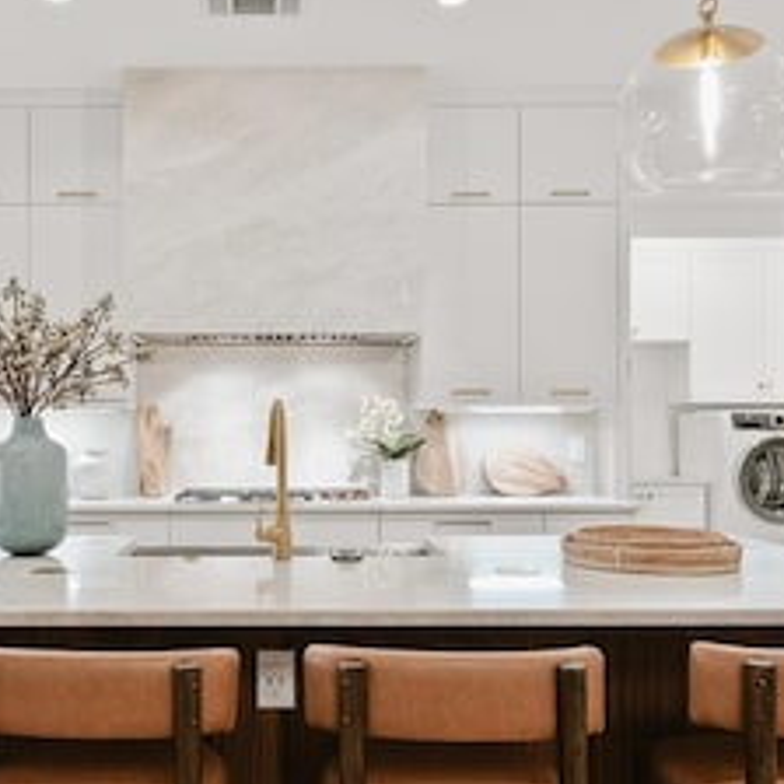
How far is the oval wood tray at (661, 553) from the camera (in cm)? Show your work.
Opposite edges: (561, 547), (741, 552)
Physical size ≈ 37.0 cm
Apparent size = sqrt((741 - 561)^2 + (552 - 547)^2) = 180 px
Focal length ≈ 1110 px
Distance = focal length * physical size / apparent size = 1110 * 37.0 / 180 = 228.2 cm
